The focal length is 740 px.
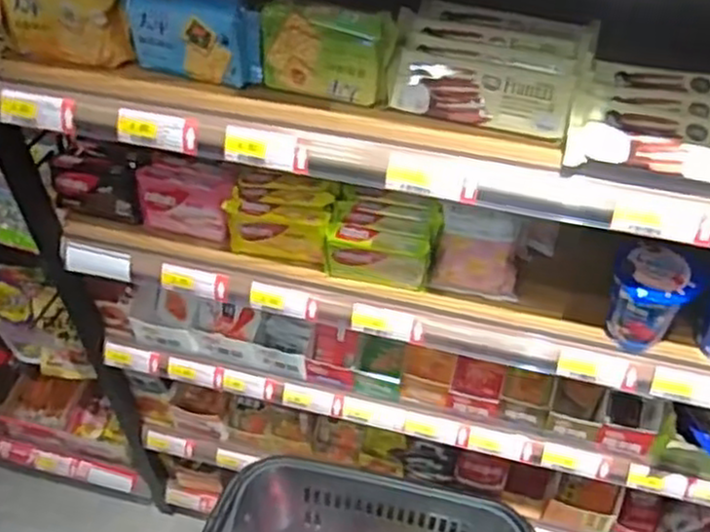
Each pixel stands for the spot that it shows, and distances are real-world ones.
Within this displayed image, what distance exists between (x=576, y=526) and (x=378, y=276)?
0.590 meters

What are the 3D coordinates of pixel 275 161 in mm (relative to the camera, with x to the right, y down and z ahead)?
(-84, -110, 780)

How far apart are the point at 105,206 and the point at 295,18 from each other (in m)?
0.422

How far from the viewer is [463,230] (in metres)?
0.875

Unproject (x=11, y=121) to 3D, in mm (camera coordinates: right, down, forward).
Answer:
(-388, -163, 846)

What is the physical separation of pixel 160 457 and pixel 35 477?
0.352 metres

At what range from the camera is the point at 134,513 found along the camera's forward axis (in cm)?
158.8

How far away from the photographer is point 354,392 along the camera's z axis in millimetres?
1092

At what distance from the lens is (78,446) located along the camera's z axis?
1.554 meters

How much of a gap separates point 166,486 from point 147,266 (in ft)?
1.857

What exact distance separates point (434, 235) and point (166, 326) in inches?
18.46

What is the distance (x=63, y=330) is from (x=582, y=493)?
0.937 m

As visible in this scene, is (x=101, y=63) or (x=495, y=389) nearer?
(x=101, y=63)

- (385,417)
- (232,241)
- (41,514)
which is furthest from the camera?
(41,514)

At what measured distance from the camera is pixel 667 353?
34.89 inches

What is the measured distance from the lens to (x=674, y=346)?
0.884m

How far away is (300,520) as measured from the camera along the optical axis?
1324 mm

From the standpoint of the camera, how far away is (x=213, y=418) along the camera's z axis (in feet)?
4.293

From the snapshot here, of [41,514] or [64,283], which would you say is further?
[41,514]

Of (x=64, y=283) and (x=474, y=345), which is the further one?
(x=64, y=283)

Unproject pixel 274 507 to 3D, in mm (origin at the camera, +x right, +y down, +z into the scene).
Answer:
(-136, 408, 1254)

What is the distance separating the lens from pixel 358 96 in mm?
783

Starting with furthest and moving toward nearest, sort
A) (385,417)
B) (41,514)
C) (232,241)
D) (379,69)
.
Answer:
1. (41,514)
2. (385,417)
3. (232,241)
4. (379,69)
